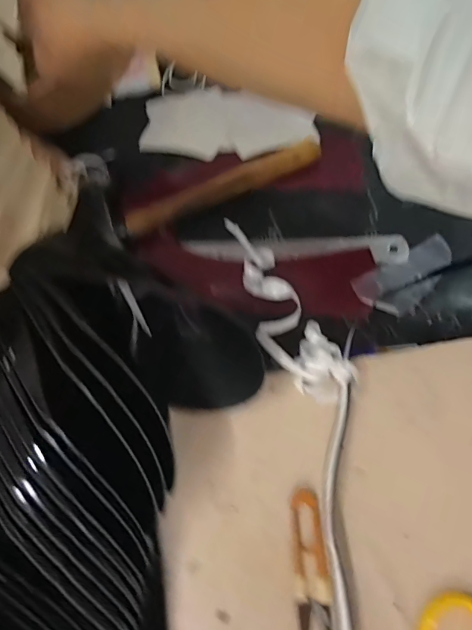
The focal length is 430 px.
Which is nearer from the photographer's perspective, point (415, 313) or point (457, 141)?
point (457, 141)

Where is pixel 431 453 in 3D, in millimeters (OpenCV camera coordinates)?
(150, 106, 330)

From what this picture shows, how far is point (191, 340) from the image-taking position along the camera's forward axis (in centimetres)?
35.8

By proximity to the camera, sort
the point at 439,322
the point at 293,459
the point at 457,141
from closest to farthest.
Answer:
the point at 457,141
the point at 293,459
the point at 439,322

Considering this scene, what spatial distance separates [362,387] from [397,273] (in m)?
0.122

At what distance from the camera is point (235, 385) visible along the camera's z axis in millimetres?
337

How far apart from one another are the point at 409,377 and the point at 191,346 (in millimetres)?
178

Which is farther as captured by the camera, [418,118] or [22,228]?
[22,228]

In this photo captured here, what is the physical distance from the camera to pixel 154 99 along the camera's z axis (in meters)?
0.491

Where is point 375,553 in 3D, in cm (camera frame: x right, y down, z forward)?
(10.0, 17.1, 30.8)

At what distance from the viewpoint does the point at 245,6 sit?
0.293 metres

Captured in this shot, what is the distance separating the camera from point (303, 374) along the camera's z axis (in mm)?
325

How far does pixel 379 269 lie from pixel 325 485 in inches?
7.87

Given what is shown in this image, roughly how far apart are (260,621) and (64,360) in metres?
0.247

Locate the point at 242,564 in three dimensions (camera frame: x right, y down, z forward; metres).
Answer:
(0.005, 0.182, 0.315)

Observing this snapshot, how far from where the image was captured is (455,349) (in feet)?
1.141

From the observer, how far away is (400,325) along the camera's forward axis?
0.381 metres

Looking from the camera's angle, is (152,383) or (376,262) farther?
(376,262)

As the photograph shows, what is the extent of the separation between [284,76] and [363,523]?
1.060 ft

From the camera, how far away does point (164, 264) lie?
0.409m

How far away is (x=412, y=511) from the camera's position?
1.038 ft

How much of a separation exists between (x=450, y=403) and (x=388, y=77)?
0.245 m

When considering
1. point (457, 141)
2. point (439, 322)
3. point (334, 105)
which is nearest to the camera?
point (457, 141)
